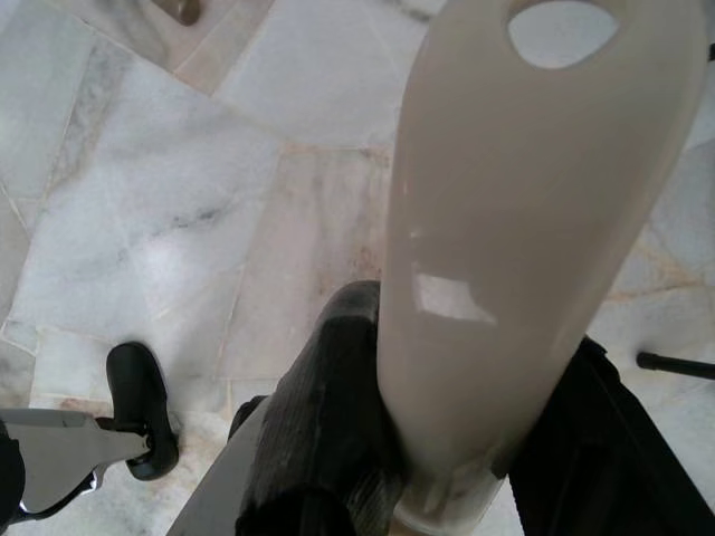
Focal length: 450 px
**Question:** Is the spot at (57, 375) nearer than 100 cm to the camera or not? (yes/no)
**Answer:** yes

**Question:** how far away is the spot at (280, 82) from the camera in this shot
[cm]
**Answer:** 65.4 cm

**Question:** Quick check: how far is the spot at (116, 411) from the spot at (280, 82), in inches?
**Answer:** 20.2 in

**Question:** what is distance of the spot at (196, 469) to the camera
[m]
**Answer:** 0.657 m

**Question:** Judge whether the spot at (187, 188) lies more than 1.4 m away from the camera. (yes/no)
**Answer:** no

